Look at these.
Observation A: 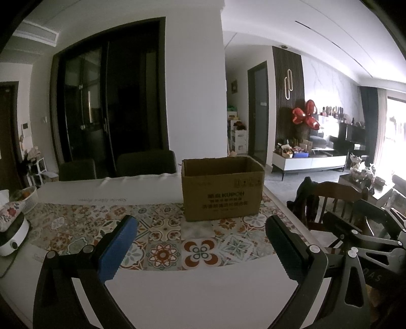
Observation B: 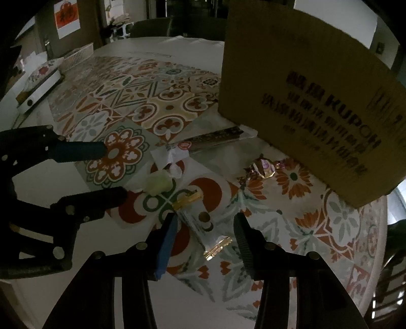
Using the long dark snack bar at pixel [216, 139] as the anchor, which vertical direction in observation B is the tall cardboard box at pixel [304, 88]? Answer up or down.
up
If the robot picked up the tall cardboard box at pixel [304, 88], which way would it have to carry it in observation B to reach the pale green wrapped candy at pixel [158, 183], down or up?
down
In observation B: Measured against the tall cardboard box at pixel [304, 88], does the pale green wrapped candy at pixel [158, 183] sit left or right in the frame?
left
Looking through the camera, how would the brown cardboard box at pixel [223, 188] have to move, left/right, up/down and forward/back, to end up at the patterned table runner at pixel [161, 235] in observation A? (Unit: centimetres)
left 16.9 centimeters; down 13.3 centimeters; back 1.6 centimeters
